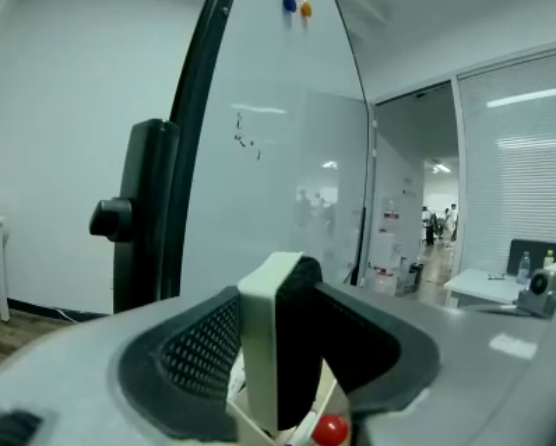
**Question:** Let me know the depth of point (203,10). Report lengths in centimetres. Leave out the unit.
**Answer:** 10.5

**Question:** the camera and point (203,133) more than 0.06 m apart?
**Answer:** yes

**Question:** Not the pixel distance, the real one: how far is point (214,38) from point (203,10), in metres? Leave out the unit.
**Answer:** 0.029

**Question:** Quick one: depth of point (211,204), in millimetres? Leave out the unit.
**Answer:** 152

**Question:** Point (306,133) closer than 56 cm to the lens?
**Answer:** yes

